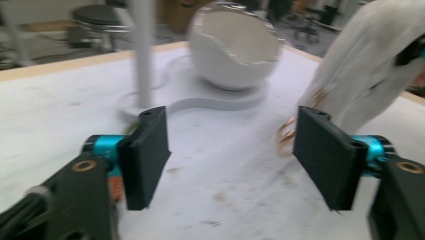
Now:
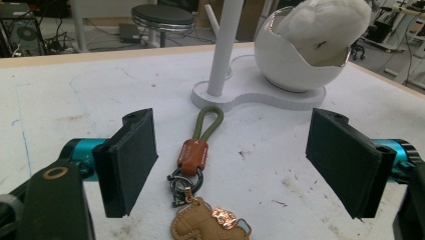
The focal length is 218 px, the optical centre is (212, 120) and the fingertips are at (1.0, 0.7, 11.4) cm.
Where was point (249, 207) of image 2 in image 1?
[176, 234]
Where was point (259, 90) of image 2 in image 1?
[196, 94]
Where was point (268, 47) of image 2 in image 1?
[199, 46]
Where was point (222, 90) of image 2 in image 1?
[152, 100]
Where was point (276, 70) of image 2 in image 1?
[211, 70]
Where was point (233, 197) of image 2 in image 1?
[158, 226]
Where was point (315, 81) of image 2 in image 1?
[251, 77]
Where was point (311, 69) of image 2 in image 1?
[243, 66]
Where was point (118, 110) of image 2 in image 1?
[26, 140]
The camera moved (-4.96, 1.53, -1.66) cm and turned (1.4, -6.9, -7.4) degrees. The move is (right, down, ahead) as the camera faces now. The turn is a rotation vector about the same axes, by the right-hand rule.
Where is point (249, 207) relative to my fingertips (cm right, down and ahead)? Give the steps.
Same point in image 1: (176, 234)
Lens distortion: small
With the camera's turn undone = (176, 234) rotated by (-1.4, 6.9, 7.4) degrees = (188, 235)
Parallax in x = 188 − 249 = -61 px
Pixels from centre = 188 − 212 = -24 px
Depth = (focal length × move right − pixels from centre × move ahead) ÷ parallax = (218 × (-4.96) − (-24) × (-1.66)) ÷ (-61) = (-1081.28 − 39.84) ÷ (-61) = -1121.12 ÷ (-61) = 18.4 cm
Right of the camera = (x − centre x) × depth ÷ focal length = (249 − 212) × 18.4 ÷ 218 = 3.1 cm
Down from the camera = (y − centre y) × depth ÷ focal length = (207 − 120) × 18.4 ÷ 218 = 7.3 cm
From the fingertips = (right, down, depth) − fingertips = (3.1, 7.3, 18.4) − (1.0, 0.7, 11.4) = (2.1, 6.6, 7.0) cm
If I closed now, would that point be between the fingertips? no
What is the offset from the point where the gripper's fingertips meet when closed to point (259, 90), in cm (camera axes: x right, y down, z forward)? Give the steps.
Same point in image 1: (196, 94)
Lens distortion: small
With the camera's turn undone = (196, 94) rotated by (-1.4, 6.9, 7.4) degrees = (225, 99)
Parallax in x = 225 − 259 = -34 px
Pixels from centre = 225 − 212 = 13 px
Depth = (focal length × move right − pixels from centre × move ahead) ÷ parallax = (218 × (-4.96) − 13 × (-1.66)) ÷ (-34) = (-1081.28 − (-21.58)) ÷ (-34) = -1059.7 ÷ (-34) = 31.2 cm
Right of the camera = (x − centre x) × depth ÷ focal length = (259 − 212) × 31.2 ÷ 218 = 6.7 cm
Down from the camera = (y − centre y) × depth ÷ focal length = (90 − 120) × 31.2 ÷ 218 = -4.3 cm
From the fingertips = (right, down, depth) − fingertips = (6.7, -4.3, 31.2) − (1.0, 0.7, 11.4) = (5.7, -5.0, 19.8) cm
If I closed now, would that point be between the fingertips? no
